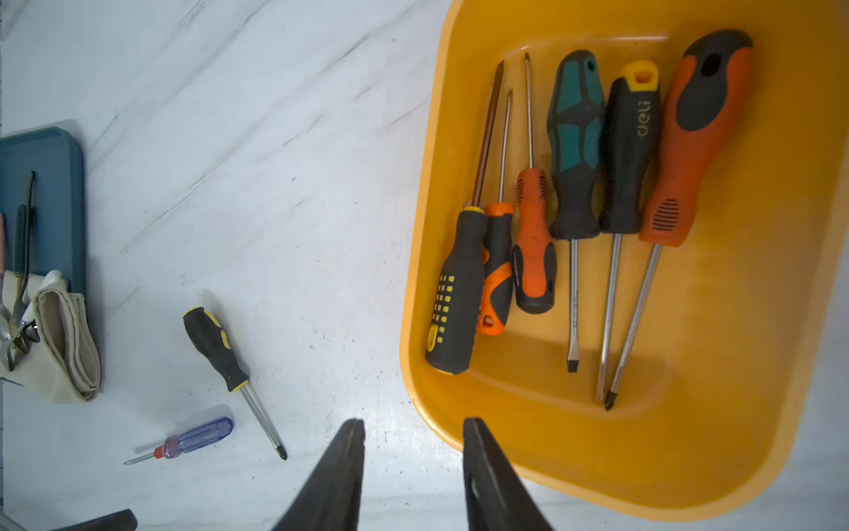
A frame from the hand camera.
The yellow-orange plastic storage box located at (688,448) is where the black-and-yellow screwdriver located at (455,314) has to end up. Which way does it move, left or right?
right
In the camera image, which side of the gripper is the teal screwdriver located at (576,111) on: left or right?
right
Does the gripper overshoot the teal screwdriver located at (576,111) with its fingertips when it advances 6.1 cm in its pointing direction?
no
